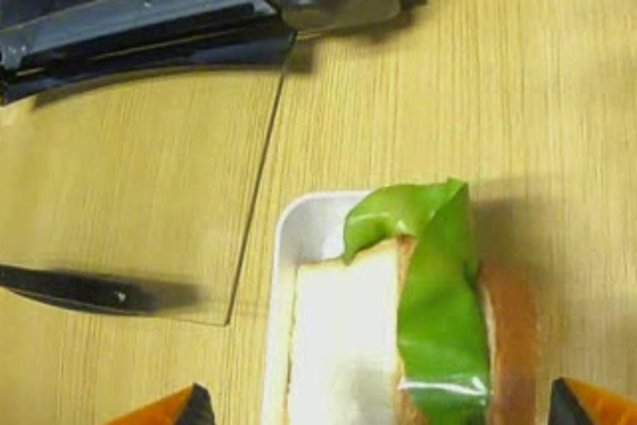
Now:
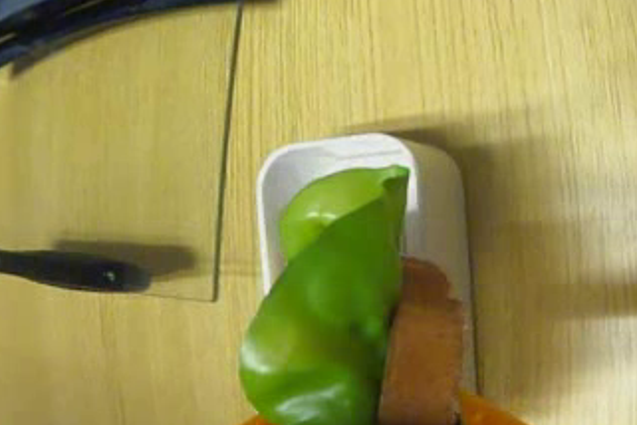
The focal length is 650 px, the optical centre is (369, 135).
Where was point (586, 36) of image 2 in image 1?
[583, 125]
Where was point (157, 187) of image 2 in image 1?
[169, 226]
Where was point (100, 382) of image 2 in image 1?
[70, 408]
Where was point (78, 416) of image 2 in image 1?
out of view
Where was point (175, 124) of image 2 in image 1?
[195, 170]
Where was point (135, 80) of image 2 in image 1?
[162, 126]
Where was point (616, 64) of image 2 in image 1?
[607, 149]
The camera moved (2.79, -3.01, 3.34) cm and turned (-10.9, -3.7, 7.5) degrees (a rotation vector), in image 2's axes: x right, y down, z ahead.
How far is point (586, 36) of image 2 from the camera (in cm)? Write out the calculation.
In image 1: (583, 125)
Lens distortion: too large to triangulate
Depth ~ 25.2 cm
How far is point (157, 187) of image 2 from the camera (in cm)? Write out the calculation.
In image 1: (169, 226)
Lens distortion: too large to triangulate
Depth ~ 35.7 cm
